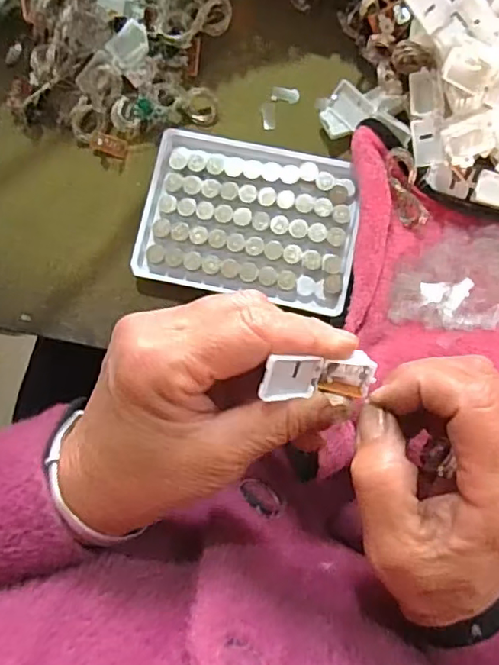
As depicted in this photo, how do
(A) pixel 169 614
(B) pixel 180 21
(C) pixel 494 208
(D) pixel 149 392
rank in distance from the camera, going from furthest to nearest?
(B) pixel 180 21, (C) pixel 494 208, (A) pixel 169 614, (D) pixel 149 392

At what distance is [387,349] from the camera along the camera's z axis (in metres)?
0.337

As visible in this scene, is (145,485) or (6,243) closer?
(145,485)

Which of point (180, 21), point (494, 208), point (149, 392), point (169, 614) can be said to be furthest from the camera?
point (180, 21)

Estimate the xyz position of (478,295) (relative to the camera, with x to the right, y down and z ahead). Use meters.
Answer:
(0.136, -0.022, 0.335)

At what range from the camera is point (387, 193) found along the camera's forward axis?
330 mm

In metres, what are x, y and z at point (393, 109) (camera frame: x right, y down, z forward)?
(0.089, -0.138, 0.349)

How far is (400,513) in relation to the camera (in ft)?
0.754

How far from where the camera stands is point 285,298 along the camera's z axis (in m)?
0.350

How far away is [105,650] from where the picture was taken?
8.62 inches

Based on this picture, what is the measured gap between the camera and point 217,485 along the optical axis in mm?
242

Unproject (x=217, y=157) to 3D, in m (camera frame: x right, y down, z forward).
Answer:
(-0.019, -0.108, 0.358)

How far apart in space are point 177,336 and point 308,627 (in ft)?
0.462

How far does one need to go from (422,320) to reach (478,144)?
0.348 ft

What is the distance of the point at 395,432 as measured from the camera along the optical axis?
0.243 meters

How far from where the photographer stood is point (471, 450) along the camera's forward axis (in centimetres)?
22.1

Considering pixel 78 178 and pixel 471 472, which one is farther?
pixel 78 178

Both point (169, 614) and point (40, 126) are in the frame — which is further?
point (40, 126)

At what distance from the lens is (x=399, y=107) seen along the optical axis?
1.141 ft

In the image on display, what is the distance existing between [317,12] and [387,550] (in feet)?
1.078

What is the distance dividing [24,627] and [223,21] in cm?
33.8

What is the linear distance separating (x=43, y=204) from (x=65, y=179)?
2.1cm

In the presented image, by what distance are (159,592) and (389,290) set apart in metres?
0.201
